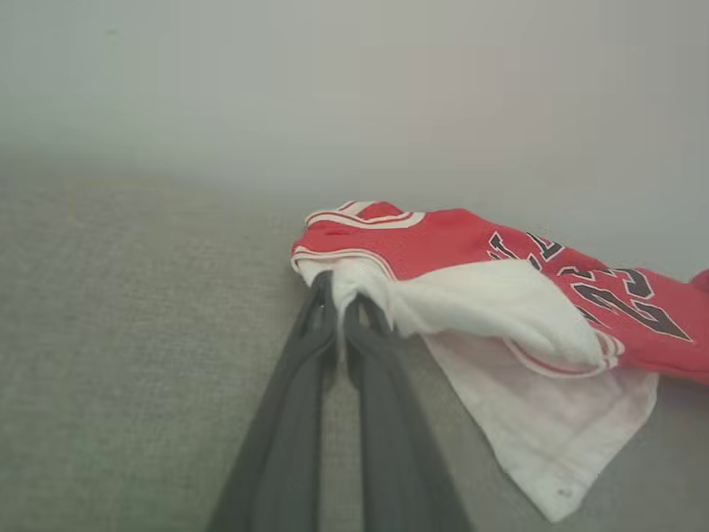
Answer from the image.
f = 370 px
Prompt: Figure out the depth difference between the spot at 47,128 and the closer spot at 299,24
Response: by 0.06 meters

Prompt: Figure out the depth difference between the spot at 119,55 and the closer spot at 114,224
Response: by 0.08 meters

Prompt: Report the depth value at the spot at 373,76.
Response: Roughly 0.32 meters.

